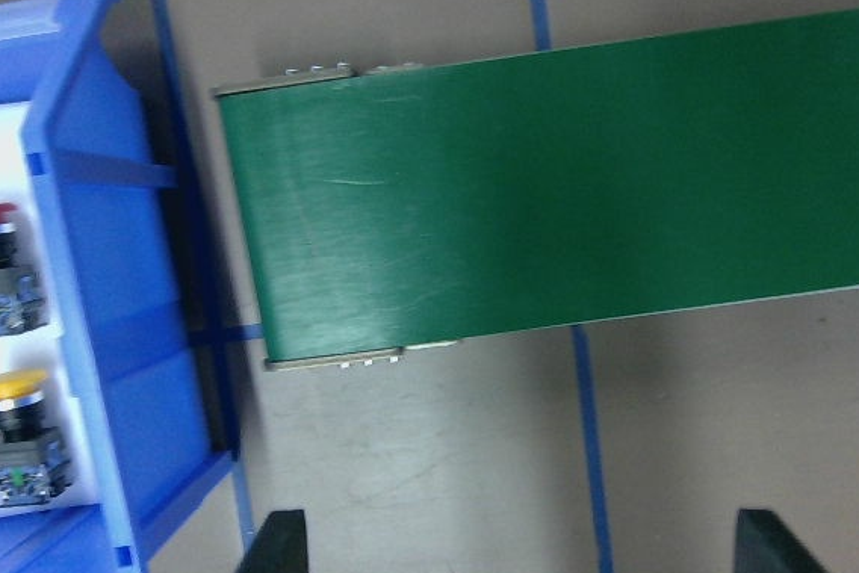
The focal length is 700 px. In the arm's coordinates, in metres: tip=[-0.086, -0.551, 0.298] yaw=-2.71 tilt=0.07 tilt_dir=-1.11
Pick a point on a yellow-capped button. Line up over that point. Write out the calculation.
Yellow-capped button: pixel (6, 386)
Going straight down, the gripper lands at: (496, 338)
Error right in the picture ≈ -0.292 m
Error up in the picture ≈ -0.014 m
Picture right, in the arm's axes = (cos(yaw), sin(yaw)) = (cos(-2.71), sin(-2.71)) = (-0.908, -0.418)
Picture up, in the arm's axes = (-sin(yaw), cos(yaw)) = (0.418, -0.908)
Move = error right · picture right + error up · picture up = -0.292 · (-0.908, -0.418) + (-0.014) · (0.418, -0.908) = (0.259, 0.135) m
New position = tip + move = (-0.086, -0.551) + (0.259, 0.135) = (0.173, -0.416) m
Distance to move = √(0.259² + 0.135²) = 0.292 m
Lined up before the move (within 0.02 m)? 0.292 ≥ 0.02, so no
